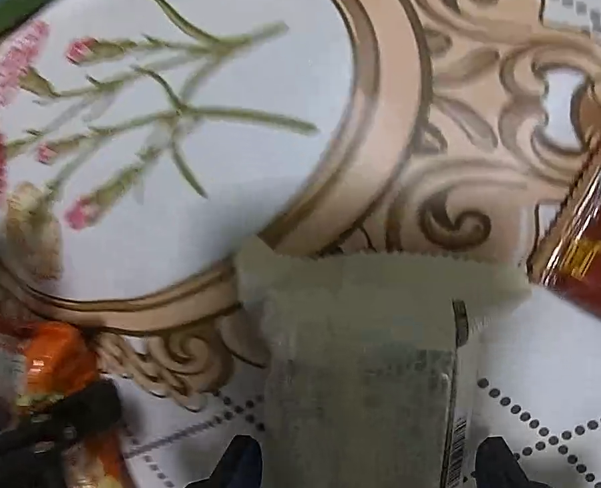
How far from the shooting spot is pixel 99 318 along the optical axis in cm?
13.9

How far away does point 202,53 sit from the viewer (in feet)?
0.394

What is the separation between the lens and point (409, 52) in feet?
0.338

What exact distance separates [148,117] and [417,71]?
84 mm

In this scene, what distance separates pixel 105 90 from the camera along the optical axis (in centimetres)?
13.1

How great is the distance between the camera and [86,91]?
134 mm

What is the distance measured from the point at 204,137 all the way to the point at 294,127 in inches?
1.13

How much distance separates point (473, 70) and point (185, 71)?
0.280 feet

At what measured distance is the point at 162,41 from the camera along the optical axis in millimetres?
124

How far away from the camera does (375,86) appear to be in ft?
0.347

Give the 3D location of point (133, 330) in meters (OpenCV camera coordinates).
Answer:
(-0.059, 0.028, 0.135)

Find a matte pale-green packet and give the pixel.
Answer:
[363, 417]

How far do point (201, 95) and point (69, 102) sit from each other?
6.2cm

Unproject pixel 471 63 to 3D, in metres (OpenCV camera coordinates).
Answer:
(0.043, -0.052, 0.098)

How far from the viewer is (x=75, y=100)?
5.33 inches
